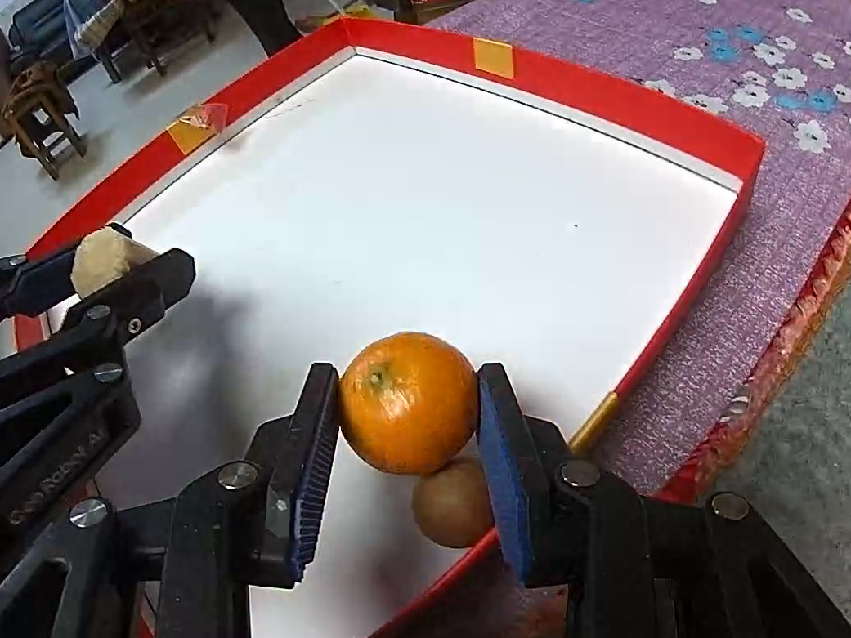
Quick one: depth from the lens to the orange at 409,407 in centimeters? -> 10 cm.
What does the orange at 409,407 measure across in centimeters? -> 3 cm.
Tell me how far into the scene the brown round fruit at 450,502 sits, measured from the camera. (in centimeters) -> 11 cm.
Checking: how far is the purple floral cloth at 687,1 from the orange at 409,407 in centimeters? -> 36 cm.
